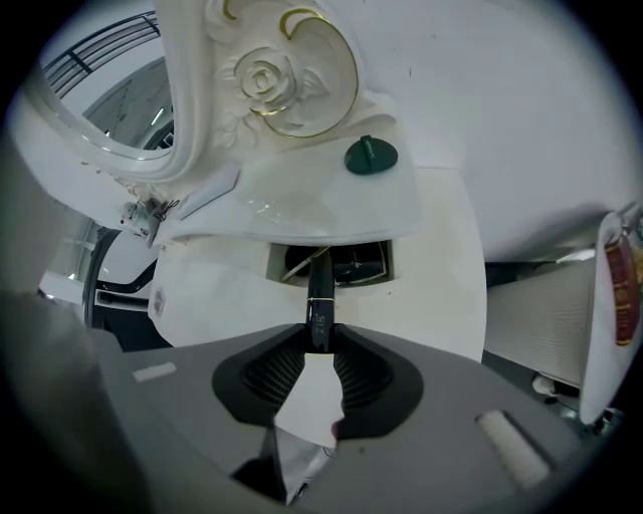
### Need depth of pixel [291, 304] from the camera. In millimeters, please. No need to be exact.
218

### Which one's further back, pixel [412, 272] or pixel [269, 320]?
pixel [269, 320]

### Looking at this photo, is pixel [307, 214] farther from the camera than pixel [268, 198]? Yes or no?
no

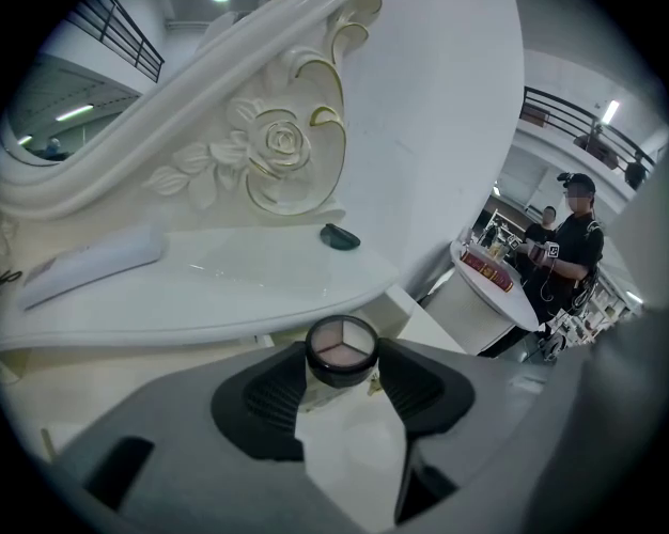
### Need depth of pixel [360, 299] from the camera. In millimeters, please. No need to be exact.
139

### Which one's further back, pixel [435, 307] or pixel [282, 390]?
pixel [435, 307]

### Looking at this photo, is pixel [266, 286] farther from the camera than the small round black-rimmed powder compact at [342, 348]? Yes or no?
yes

